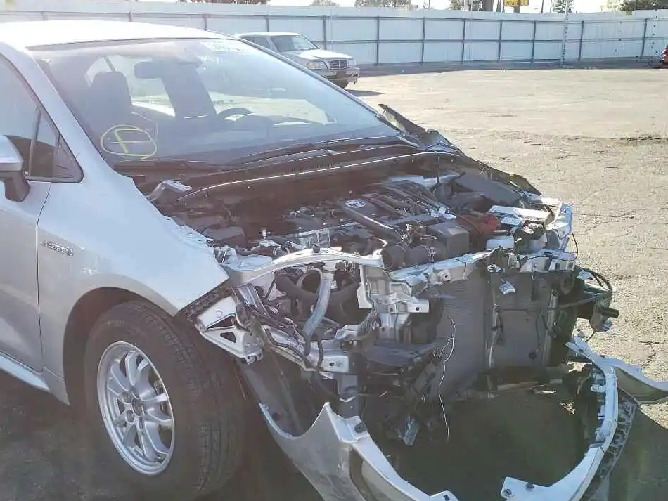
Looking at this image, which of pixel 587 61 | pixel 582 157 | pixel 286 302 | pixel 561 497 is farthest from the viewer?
pixel 587 61

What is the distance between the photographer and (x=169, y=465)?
3121mm

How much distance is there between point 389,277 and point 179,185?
3.07 ft

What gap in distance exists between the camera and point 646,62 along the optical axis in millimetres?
43710

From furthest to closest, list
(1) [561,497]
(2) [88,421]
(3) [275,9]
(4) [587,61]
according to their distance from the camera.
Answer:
(4) [587,61]
(3) [275,9]
(2) [88,421]
(1) [561,497]

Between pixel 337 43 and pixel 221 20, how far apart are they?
19.3ft

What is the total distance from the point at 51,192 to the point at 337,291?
1295 mm

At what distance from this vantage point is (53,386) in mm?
3555

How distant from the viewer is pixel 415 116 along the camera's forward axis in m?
16.7

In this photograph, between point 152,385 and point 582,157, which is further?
point 582,157

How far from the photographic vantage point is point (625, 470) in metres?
3.65

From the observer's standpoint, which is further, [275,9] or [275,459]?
[275,9]

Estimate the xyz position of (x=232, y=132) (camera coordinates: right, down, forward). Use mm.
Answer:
(-475, -547, 3958)

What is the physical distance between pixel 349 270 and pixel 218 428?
0.74 metres

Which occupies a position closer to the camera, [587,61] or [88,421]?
[88,421]

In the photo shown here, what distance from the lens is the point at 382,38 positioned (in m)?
41.0

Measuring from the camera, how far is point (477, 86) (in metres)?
26.4

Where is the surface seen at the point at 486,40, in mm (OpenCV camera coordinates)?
(7760, -10796, 45745)

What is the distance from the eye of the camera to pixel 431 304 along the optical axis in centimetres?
295

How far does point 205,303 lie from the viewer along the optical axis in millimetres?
2911

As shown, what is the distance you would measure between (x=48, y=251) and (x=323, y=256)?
4.02 ft

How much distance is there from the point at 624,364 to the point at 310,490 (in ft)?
4.77

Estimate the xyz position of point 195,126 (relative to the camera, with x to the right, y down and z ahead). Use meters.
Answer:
(-0.64, -0.57, 3.92)
